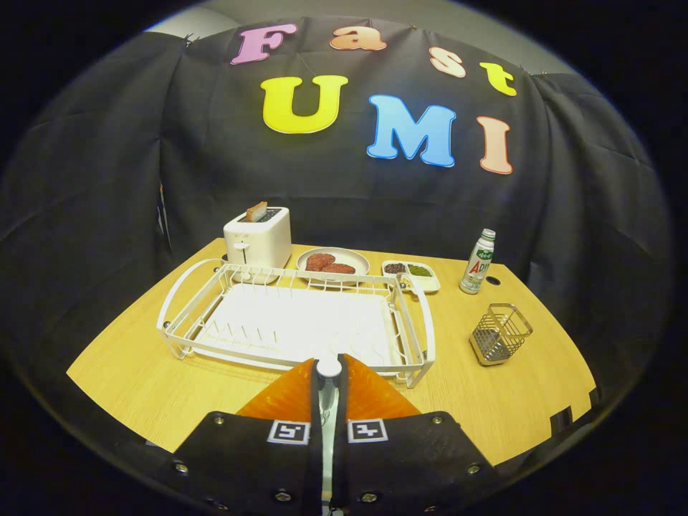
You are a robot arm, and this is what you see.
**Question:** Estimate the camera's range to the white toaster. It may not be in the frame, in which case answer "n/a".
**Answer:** 49.3 cm

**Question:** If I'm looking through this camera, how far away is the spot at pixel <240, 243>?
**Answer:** 48.7 cm

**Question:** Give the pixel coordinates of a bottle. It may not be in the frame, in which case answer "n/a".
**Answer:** <479, 262>

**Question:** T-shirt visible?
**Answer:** Nope

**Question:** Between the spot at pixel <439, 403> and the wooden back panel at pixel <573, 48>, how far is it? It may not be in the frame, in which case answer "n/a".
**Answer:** n/a

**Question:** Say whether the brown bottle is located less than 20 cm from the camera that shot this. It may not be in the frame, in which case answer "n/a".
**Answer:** n/a

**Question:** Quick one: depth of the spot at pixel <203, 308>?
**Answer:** 43.7 cm

